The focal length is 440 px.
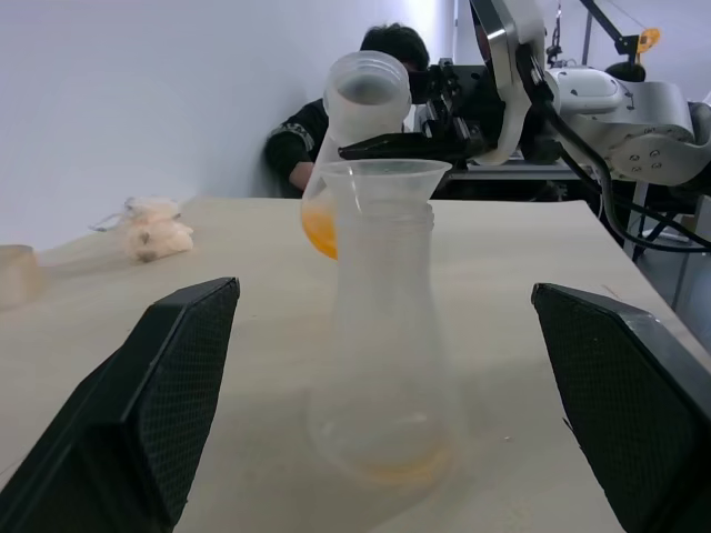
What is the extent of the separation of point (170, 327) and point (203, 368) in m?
0.01

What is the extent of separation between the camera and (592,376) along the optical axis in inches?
3.07

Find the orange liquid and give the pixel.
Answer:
[319,229]

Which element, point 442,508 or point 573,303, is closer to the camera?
point 573,303

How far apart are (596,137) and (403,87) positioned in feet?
0.45

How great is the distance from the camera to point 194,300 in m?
0.08

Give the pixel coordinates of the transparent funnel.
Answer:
[391, 176]

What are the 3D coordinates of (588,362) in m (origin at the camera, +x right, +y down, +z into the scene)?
(0.043, 0.017, 0.079)

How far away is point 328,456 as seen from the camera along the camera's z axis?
0.770 ft

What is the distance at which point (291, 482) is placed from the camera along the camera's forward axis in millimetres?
221

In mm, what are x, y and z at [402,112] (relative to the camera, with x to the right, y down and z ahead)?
(29, -93, 256)

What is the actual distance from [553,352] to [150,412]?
0.260 ft

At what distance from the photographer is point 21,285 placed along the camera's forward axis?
1.509ft

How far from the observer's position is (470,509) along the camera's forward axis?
0.670 ft

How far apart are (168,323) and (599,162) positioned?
282 mm

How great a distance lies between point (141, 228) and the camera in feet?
1.84

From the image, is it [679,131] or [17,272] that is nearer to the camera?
[679,131]

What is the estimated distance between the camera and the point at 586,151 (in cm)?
26.5

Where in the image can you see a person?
(318, 139)

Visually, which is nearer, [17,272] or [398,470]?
[398,470]
